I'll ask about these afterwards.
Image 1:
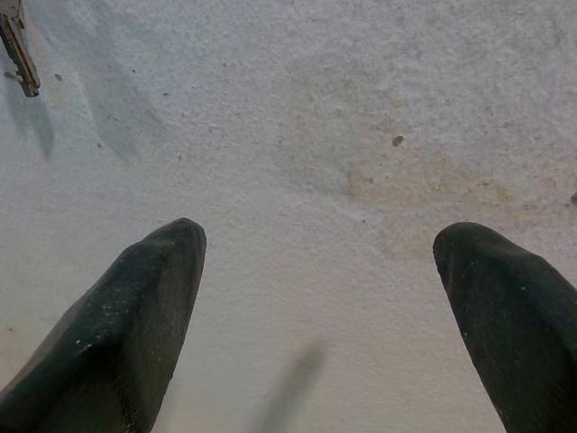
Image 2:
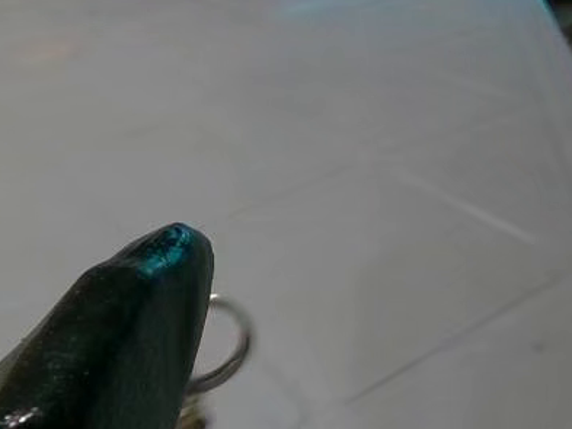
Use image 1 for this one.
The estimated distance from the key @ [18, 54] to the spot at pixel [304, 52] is 12 cm.
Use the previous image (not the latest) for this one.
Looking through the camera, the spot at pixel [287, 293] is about 19 cm away.
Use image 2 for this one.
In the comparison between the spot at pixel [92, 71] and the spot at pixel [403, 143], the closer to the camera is the spot at pixel [403, 143].
